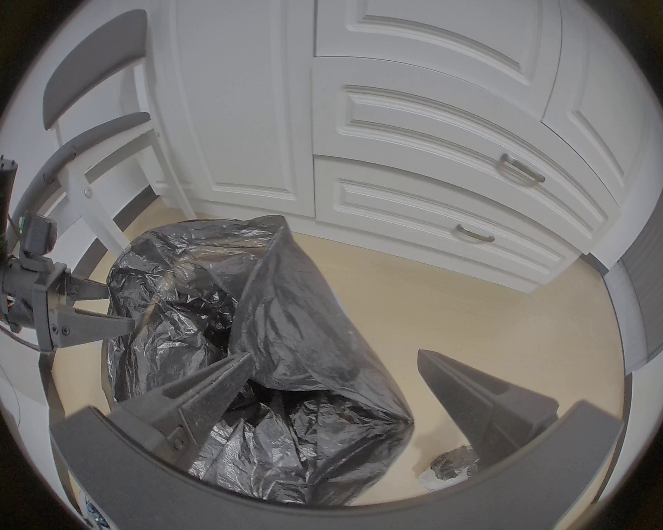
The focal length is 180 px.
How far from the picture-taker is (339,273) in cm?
47.6

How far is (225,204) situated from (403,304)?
624 millimetres

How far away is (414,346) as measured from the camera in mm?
364

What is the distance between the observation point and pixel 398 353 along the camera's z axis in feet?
1.174

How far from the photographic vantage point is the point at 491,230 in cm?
33.0

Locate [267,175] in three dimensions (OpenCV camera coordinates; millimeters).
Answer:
(-159, -222, 403)

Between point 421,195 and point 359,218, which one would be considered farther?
point 359,218

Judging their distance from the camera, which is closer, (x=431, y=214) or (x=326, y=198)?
(x=431, y=214)

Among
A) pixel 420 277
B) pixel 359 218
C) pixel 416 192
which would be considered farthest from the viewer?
pixel 420 277

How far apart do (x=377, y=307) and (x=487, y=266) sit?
13.99 inches

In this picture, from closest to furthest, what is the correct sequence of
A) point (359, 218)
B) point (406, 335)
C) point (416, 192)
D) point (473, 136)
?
1. point (473, 136)
2. point (416, 192)
3. point (406, 335)
4. point (359, 218)

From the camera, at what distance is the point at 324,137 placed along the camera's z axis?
29.3 centimetres

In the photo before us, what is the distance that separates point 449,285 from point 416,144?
0.388m

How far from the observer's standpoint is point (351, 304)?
1.404 ft

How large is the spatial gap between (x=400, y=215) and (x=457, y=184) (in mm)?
142

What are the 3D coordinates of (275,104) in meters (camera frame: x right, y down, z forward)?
(-0.107, -0.307, 0.260)

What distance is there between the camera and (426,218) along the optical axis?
1.224ft

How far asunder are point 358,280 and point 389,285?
8.4 centimetres

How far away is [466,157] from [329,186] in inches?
11.16

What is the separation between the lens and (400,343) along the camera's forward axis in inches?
14.58

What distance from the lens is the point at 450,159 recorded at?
0.253 meters

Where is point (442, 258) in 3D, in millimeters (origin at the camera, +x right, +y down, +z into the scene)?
(316, -18, 462)

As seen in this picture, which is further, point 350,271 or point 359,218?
point 350,271
